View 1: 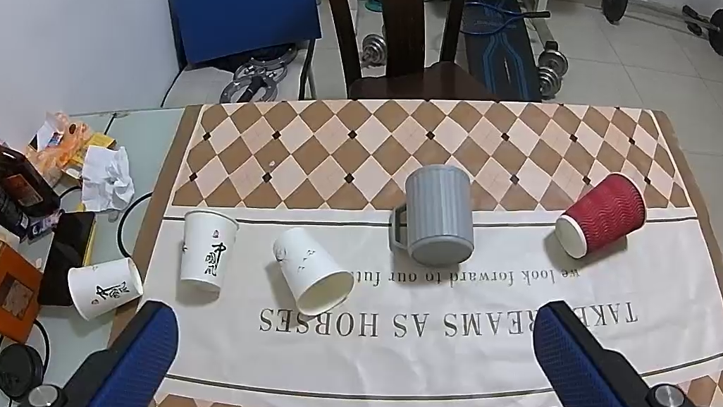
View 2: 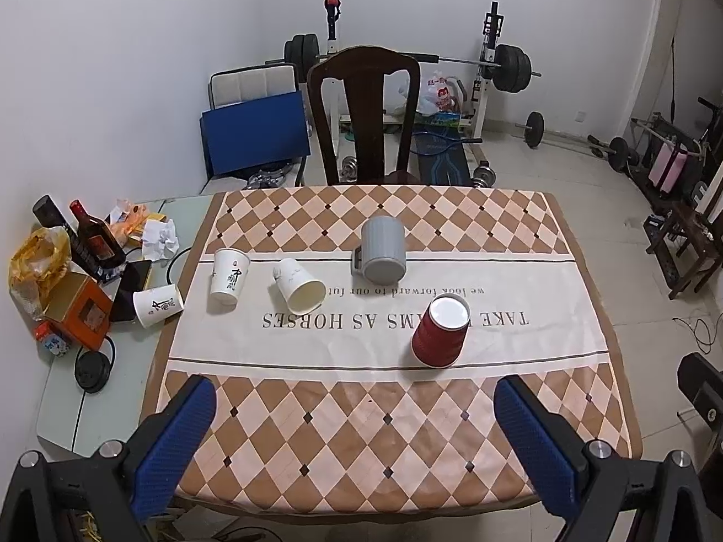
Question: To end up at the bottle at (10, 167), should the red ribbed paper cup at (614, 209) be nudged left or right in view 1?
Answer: Left

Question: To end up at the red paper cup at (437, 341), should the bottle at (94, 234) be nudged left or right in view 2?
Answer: Right

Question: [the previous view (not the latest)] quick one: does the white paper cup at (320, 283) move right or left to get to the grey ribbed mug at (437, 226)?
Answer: Right

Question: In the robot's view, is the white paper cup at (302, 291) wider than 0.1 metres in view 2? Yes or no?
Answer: No

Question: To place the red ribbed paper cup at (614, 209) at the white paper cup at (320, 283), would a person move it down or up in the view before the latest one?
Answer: Down

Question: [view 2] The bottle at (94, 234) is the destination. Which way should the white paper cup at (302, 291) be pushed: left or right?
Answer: Left

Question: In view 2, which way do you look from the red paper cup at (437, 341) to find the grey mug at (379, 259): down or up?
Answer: Up

